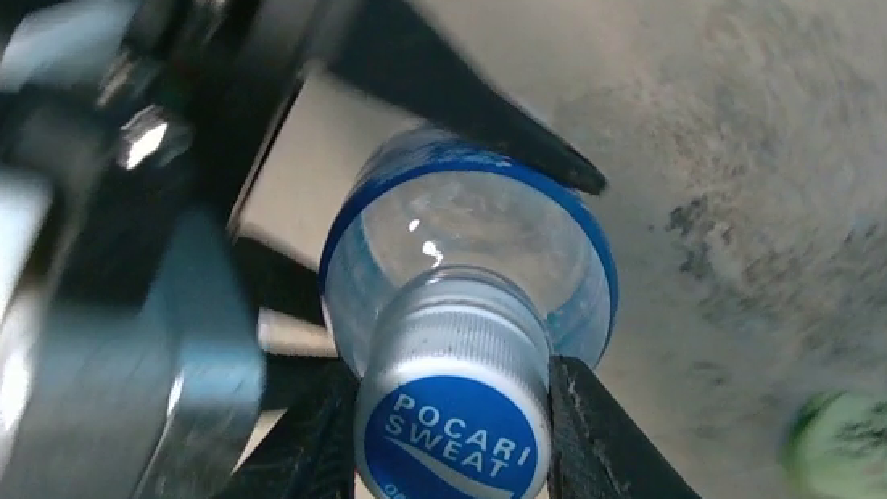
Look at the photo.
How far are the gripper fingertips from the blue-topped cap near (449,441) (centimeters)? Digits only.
1.0
